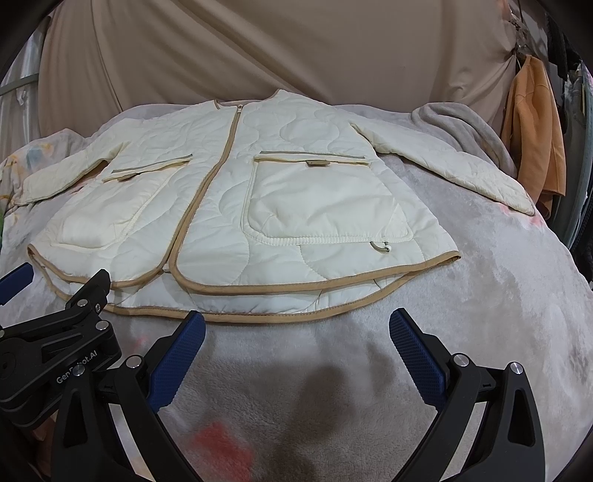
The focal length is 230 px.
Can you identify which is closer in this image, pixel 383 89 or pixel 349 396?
pixel 349 396

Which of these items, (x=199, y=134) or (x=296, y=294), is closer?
(x=296, y=294)

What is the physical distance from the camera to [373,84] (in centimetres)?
50.0

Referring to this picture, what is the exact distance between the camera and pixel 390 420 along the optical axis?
10.1cm

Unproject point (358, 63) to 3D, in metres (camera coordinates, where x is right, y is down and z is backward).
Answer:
(0.161, -0.491, -0.446)

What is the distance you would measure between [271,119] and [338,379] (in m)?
0.409

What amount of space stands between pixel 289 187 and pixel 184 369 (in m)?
0.177

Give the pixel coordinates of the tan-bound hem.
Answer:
[296, 315]

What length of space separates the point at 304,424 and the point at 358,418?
32 millimetres

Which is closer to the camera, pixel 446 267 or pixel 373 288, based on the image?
pixel 373 288

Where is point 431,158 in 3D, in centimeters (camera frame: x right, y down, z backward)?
(29.4, -19.9, -41.4)

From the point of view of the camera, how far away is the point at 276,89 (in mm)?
508

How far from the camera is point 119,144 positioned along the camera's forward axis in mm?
378

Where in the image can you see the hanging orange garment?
(534, 126)

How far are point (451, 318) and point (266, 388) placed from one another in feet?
0.537

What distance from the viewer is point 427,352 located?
0.237 ft

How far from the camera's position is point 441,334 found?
15.2 centimetres

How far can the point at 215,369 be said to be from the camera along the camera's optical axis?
0.119m

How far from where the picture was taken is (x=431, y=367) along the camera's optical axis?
6.5cm
